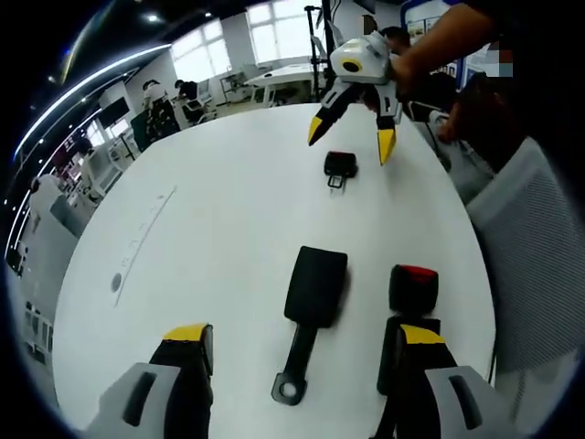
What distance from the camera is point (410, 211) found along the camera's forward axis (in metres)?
0.24

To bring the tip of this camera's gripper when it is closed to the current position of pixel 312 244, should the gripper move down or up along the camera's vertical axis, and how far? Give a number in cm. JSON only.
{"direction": "up", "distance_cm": 4.6}

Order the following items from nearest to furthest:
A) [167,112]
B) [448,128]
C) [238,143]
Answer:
[238,143], [448,128], [167,112]

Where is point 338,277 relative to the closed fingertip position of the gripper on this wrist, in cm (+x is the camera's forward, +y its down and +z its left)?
(5.5, -1.9, -2.9)

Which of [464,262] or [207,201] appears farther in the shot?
[207,201]

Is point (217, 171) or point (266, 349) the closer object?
point (266, 349)

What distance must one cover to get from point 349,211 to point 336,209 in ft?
0.06

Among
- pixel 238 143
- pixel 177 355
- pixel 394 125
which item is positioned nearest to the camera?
pixel 177 355

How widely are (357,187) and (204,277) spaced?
9.85 inches

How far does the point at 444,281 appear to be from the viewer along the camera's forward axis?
0.17 m

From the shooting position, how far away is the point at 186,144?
0.52 metres

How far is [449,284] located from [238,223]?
28.8 cm

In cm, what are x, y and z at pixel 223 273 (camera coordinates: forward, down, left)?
(22.1, 4.8, 9.7)

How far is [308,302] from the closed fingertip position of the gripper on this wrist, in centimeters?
4.8

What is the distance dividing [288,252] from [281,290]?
1.83 inches

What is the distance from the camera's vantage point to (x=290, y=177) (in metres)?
0.31

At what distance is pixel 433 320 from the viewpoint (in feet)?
0.42

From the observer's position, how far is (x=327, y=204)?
26.4 cm

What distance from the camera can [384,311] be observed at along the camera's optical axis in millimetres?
171

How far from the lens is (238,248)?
9.43 inches

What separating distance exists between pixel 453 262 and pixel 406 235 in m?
0.07

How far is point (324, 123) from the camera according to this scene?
0.25 m

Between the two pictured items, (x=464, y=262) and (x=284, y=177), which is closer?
(x=464, y=262)

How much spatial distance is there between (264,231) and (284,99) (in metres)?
2.43

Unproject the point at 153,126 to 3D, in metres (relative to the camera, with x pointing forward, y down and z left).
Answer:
(1.673, -1.408, 1.955)

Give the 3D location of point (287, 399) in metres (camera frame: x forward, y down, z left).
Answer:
(0.128, 0.150, 0.013)

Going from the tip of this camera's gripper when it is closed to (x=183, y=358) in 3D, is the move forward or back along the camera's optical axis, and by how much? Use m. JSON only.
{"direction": "back", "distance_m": 0.057}
